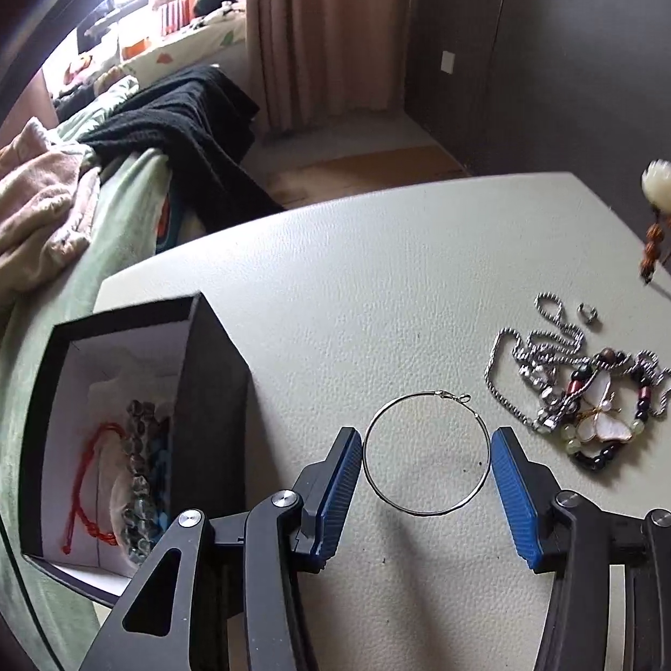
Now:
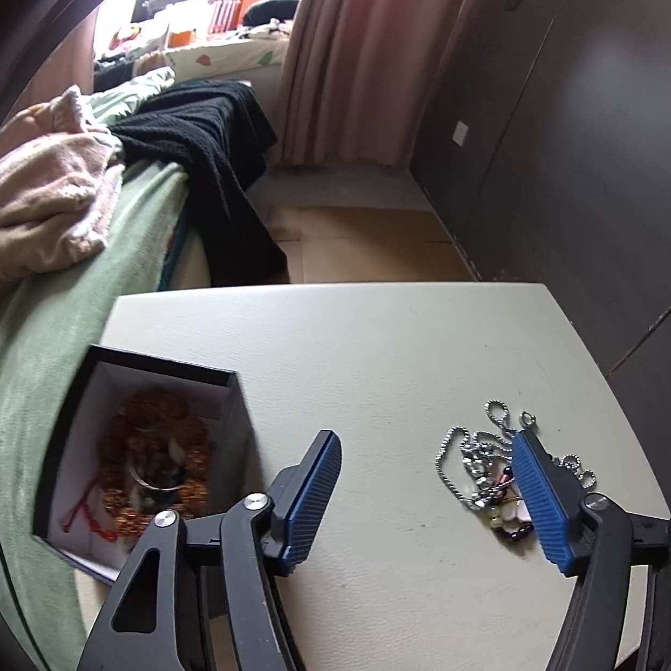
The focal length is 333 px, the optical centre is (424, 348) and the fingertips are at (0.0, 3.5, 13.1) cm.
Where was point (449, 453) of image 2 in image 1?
[500, 364]
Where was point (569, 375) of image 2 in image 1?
[623, 260]
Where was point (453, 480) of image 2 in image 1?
[511, 398]
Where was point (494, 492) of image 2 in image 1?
[565, 406]
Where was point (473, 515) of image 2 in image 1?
[542, 440]
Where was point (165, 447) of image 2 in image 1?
[152, 416]
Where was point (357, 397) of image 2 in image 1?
[375, 312]
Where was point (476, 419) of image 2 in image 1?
[527, 319]
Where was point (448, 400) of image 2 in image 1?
[487, 301]
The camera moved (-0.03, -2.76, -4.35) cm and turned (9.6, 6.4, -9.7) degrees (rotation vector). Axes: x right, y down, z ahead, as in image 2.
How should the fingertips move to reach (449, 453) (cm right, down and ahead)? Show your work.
In image 1: (500, 364)
Lens distortion: too large to triangulate
Depth by eye ~ 20.6 cm
Right of the camera ~ 1.6 cm
Down from the camera ~ 6.7 cm
From the fingertips = (right, down, depth) - fingertips = (1.6, 6.7, 20.6) - (0.0, 3.5, 13.1) = (1.6, 3.2, 7.5) cm
Between the fingers? no
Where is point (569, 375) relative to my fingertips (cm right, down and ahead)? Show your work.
In image 1: (623, 260)
Lens distortion: too large to triangulate
Depth by eye ~ 27.6 cm
Right of the camera ~ 13.0 cm
Down from the camera ~ 2.4 cm
From the fingertips = (right, down, depth) - fingertips = (13.0, 2.4, 27.6) - (0.0, 3.5, 13.1) = (13.0, -1.1, 14.5) cm
Between the fingers? no
